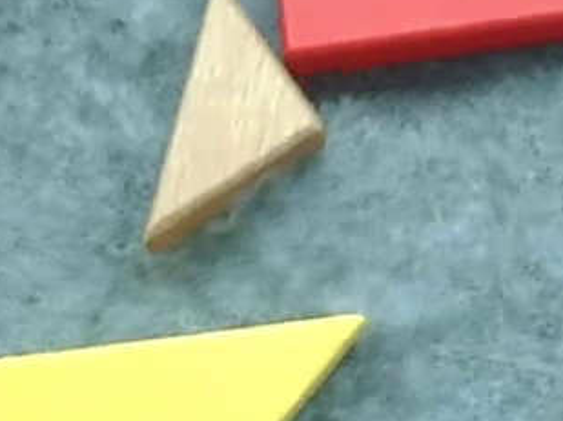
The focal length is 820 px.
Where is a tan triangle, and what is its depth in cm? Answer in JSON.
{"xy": [246, 123], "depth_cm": 13.7}
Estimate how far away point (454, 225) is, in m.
0.143
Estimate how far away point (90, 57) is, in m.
0.151
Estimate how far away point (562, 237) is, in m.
0.142
